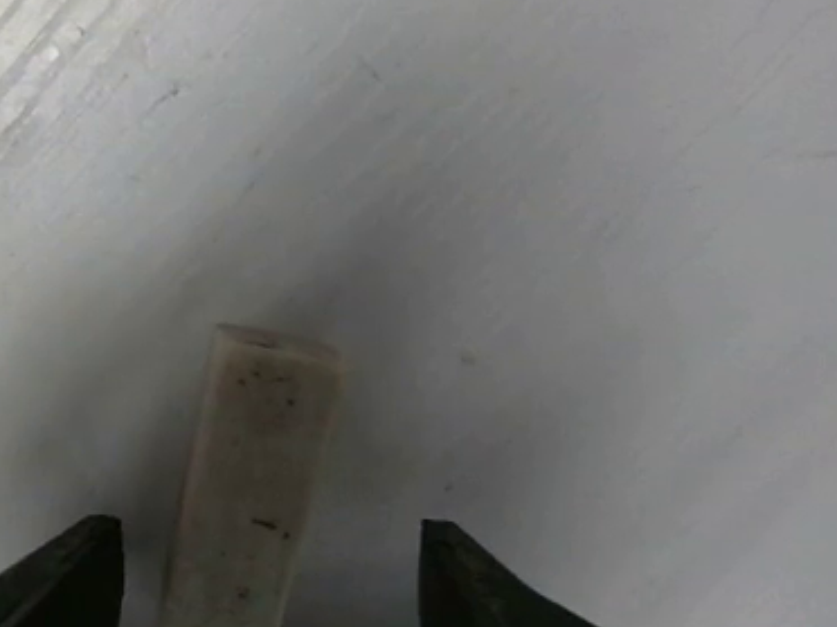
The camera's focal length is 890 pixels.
**what depth is the small white eraser at
In centimeters, please. Just the number.**
14.0

